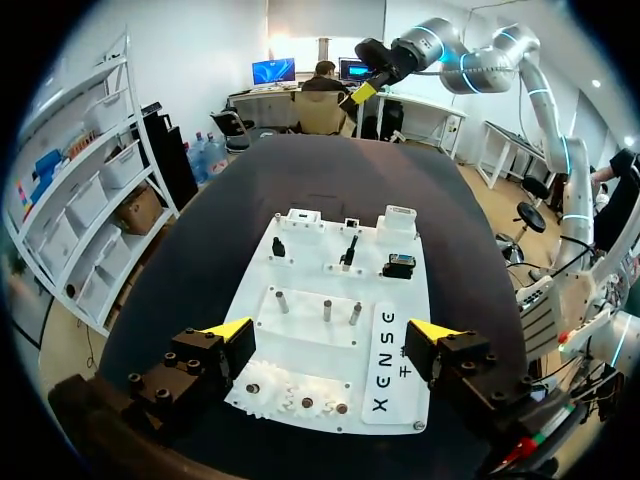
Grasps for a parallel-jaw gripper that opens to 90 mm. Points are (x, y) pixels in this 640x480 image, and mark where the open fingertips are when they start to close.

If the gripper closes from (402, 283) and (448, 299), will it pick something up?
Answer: No

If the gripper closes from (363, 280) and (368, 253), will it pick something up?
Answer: No

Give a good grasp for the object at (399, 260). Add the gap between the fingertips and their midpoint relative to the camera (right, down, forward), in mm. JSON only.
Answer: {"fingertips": [[373, 265], [420, 278]], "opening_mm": 69, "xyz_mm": [91, 37, 273]}

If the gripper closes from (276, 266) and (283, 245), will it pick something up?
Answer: Yes

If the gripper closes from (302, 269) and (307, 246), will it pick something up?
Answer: No

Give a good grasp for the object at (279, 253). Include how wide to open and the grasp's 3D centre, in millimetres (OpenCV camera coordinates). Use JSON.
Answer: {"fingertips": [[264, 255], [298, 258]], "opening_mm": 51, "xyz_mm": [-69, 17, 292]}

